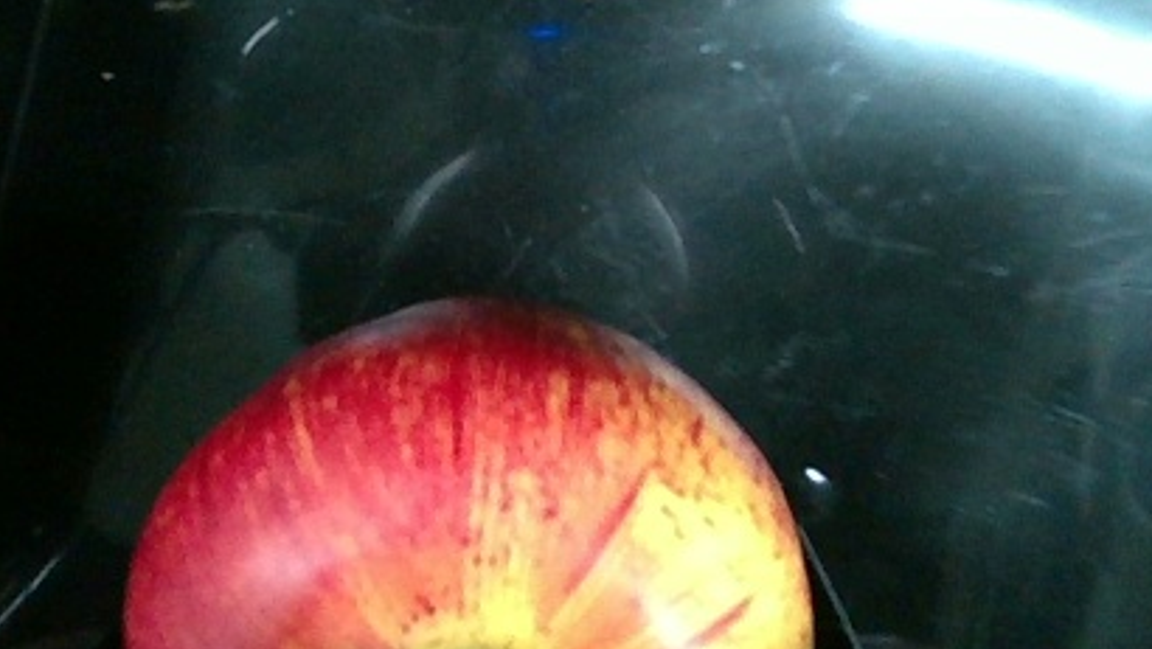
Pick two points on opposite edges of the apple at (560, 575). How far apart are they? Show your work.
Real span ≈ 6.8 cm
Edges: (130, 575), (807, 575)
Span in the image = 807 - 130 = 677 px
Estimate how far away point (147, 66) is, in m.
0.181
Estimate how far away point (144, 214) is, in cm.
18.6
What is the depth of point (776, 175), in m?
0.183
